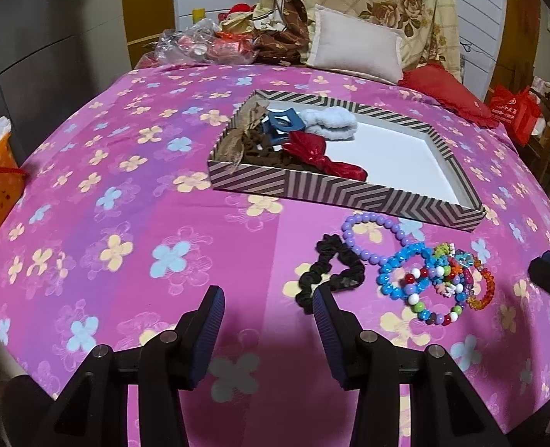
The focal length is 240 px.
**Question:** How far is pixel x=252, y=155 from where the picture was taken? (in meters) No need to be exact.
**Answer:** It's about 0.24 m away.

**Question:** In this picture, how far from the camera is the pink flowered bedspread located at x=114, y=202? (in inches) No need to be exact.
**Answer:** The camera is 9 in from the pink flowered bedspread located at x=114, y=202.

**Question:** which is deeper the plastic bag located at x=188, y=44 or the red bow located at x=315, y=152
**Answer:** My answer is the plastic bag.

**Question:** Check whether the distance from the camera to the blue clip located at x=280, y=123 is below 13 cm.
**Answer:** nope

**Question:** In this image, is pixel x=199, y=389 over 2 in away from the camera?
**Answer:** yep

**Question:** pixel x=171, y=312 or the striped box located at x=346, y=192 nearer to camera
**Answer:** Closer: pixel x=171, y=312

